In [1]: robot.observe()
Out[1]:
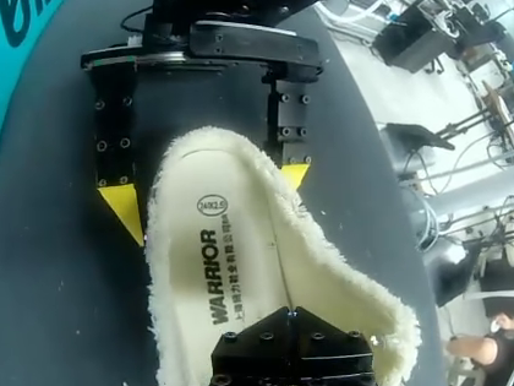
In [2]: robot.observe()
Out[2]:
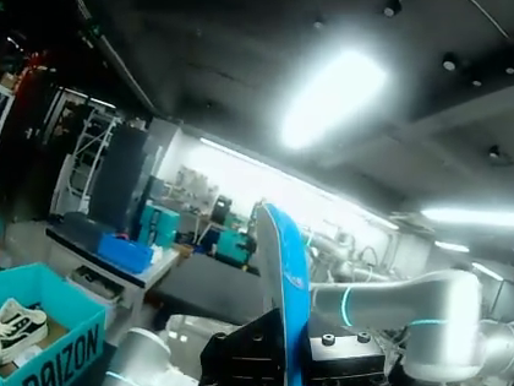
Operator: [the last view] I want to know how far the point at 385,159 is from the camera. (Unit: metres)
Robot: roughly 3.123 m
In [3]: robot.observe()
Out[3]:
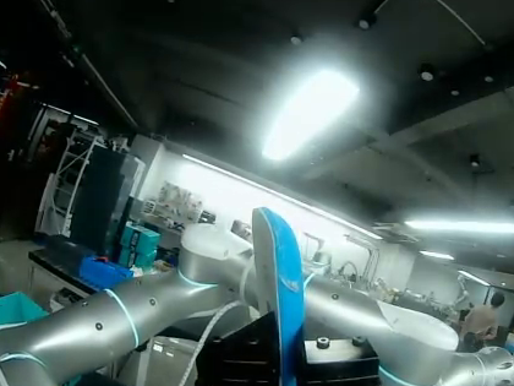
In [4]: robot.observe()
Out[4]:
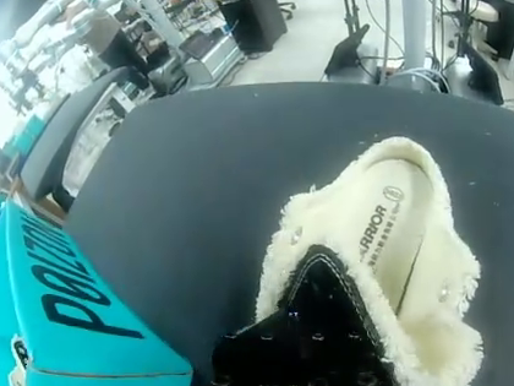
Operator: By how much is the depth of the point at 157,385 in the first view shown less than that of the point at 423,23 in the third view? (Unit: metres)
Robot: 0.991 m
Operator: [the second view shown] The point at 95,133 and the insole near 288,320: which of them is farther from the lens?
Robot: the point at 95,133
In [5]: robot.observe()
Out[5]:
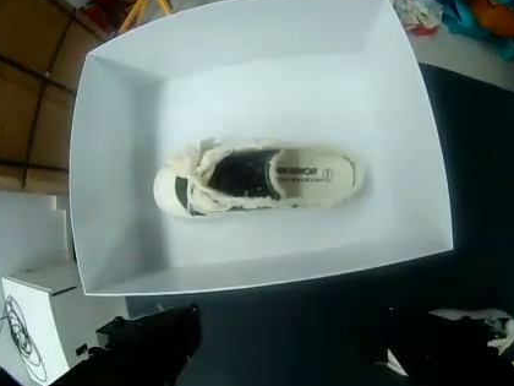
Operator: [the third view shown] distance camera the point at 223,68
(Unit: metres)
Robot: roughly 2.399 m
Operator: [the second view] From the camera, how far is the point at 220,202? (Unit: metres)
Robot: roughly 3.963 m
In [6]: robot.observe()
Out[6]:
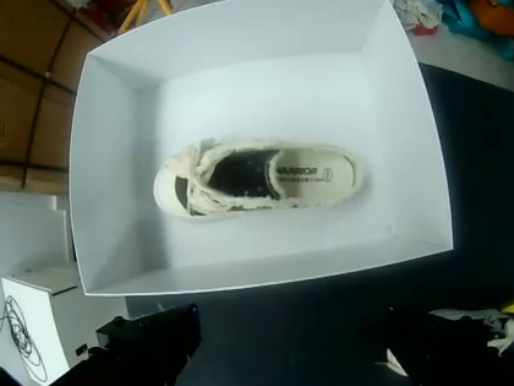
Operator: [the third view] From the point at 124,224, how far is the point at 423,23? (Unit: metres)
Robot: roughly 2.504 m
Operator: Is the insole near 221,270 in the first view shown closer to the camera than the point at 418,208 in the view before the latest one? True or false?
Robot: true
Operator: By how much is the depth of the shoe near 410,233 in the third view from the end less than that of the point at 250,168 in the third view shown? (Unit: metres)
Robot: 4.053 m
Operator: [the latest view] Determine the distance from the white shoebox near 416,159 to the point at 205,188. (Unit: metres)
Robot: roughly 0.226 m
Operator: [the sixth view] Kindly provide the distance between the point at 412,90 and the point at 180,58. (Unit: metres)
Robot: roughly 0.302 m
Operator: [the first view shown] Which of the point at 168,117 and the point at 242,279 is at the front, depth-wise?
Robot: the point at 242,279
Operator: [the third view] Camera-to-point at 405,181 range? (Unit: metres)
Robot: roughly 3.038 m
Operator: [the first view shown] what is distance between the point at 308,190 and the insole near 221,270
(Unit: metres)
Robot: roughly 0.103 m
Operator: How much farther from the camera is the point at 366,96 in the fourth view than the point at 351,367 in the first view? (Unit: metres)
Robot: 0.219 m
